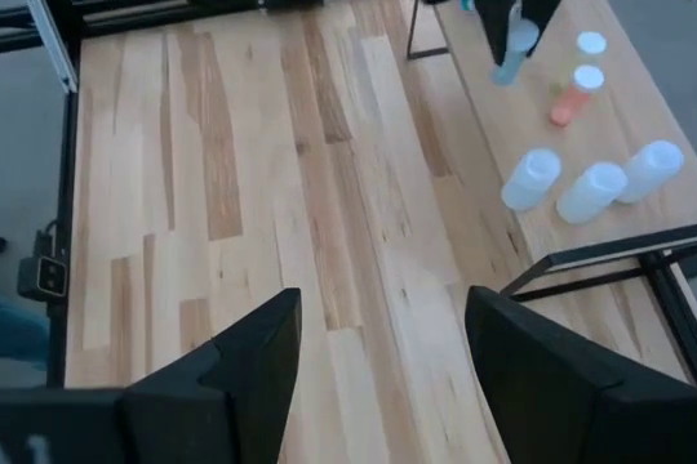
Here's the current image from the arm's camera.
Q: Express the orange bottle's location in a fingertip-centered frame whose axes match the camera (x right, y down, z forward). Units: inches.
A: (8.3, -6.4, 10.6)
